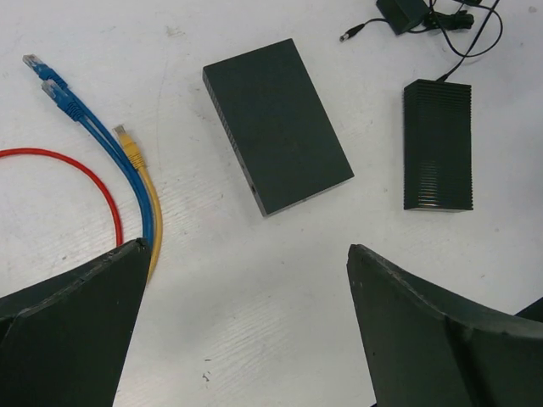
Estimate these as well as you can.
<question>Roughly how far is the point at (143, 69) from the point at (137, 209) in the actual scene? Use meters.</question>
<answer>0.144 meters</answer>
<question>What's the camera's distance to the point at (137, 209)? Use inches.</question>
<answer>14.0 inches</answer>
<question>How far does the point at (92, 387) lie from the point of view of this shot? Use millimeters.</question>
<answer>101 millimeters</answer>
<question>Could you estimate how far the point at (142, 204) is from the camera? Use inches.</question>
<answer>13.8 inches</answer>
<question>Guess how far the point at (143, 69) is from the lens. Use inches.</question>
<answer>14.7 inches</answer>
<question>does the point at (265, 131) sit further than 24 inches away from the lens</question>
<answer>No</answer>
